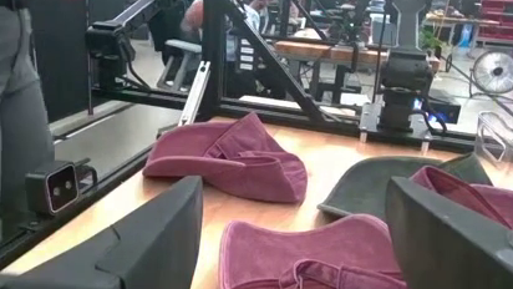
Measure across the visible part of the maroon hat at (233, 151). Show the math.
Actual span ≈ 20.5 cm
Edges: (164, 137), (303, 167)
Apparent span = √((303 - 164)² + (167 - 137)²) = 142 px
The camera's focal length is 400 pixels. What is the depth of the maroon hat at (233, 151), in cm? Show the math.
Depth = focal length · actual span / apparent span = 400 · 20.5 / 142 = 57.7 cm
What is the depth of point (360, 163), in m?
0.55
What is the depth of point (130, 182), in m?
0.53
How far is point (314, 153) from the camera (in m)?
0.67
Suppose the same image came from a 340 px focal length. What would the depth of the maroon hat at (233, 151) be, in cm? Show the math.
Depth = focal length · actual span / apparent span = 340 · 20.5 / 142 = 49.1 cm
